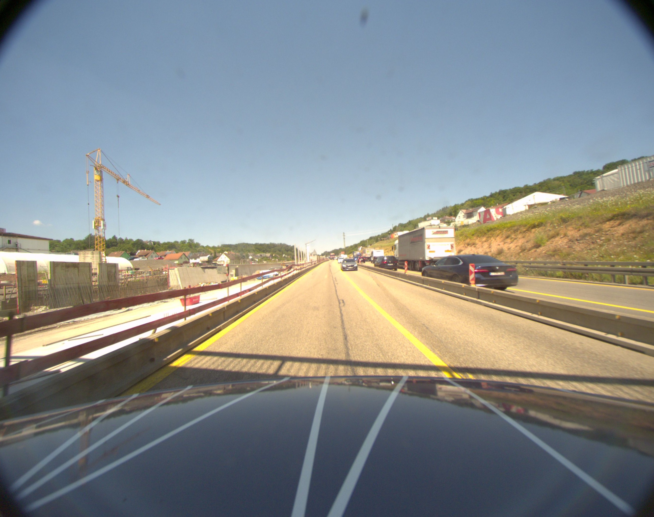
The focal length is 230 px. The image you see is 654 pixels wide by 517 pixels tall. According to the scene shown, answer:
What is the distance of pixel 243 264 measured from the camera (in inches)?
2899

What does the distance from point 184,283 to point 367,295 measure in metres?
43.2

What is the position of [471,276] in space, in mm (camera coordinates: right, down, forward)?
(4526, 497, 7273)

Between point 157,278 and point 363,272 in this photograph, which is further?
point 157,278

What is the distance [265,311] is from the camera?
25.1 feet

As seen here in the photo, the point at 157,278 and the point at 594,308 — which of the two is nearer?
the point at 594,308

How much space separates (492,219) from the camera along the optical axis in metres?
43.5

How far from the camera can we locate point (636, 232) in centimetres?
1338

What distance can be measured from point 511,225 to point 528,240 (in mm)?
5064

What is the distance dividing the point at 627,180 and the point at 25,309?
208ft

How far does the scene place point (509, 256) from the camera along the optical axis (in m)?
21.2

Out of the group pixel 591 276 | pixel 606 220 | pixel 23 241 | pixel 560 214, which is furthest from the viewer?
pixel 23 241

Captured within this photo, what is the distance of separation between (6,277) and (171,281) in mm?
28146

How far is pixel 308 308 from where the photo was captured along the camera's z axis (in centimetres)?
783

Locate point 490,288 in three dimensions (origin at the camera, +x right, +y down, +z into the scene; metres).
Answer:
(5.20, 0.89, 7.37)

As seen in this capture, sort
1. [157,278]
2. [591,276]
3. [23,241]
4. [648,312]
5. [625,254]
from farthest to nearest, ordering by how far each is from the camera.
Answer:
[23,241] → [157,278] → [625,254] → [591,276] → [648,312]

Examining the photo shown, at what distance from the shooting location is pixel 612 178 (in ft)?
94.5

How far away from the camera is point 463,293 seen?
7.62 meters

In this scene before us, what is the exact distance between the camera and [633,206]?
14691mm

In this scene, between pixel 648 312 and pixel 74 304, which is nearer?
pixel 648 312

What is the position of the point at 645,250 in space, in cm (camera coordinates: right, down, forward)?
(1627, -54, 1179)

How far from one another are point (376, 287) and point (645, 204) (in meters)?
17.0

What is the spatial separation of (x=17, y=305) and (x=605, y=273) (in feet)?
145
